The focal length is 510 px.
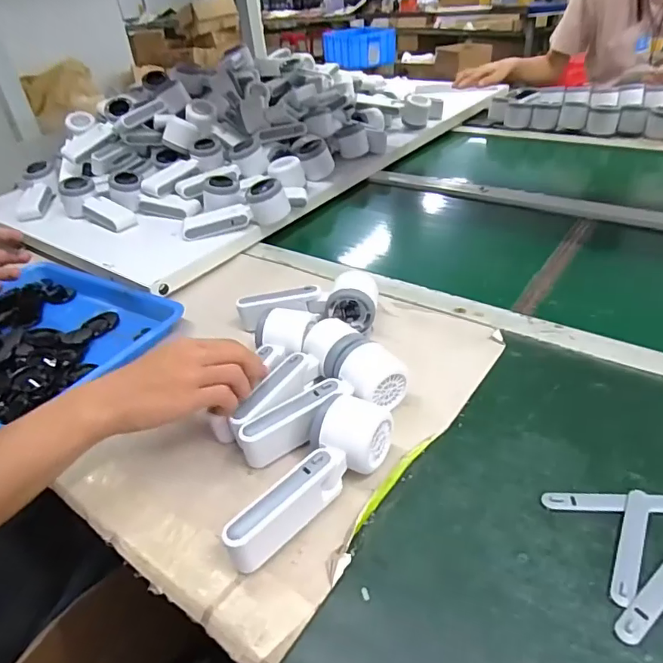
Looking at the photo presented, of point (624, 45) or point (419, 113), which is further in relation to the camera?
point (624, 45)

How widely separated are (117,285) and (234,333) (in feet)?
0.683

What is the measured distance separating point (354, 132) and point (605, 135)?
544mm

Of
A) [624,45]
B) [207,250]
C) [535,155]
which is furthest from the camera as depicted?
[624,45]

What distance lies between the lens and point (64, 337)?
2.071ft

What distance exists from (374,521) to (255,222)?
1.744ft

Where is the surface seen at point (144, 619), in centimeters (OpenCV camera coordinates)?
(-29.7, 45.8, 79.6)

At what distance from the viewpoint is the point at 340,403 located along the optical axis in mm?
427

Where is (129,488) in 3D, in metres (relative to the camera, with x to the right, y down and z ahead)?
(-0.182, 0.141, 0.452)

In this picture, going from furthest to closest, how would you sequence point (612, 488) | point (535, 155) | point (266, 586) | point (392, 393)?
point (535, 155), point (392, 393), point (612, 488), point (266, 586)

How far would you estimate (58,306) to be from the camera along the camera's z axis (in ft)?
2.351

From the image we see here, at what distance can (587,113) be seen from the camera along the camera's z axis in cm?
108.7

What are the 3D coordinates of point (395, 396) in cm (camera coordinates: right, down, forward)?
(6.1, 6.2, 48.1)

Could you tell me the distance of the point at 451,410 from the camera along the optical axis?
48.4 cm

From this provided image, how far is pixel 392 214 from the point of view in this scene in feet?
3.383

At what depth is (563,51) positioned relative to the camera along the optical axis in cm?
150.1

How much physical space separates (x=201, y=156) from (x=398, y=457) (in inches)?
27.89

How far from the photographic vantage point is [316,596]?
354 mm

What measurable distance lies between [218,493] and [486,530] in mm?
223

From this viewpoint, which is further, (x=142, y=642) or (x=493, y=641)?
(x=142, y=642)

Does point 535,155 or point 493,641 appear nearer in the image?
point 493,641

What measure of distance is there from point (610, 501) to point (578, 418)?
97 millimetres

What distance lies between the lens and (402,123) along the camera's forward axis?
1.144 metres
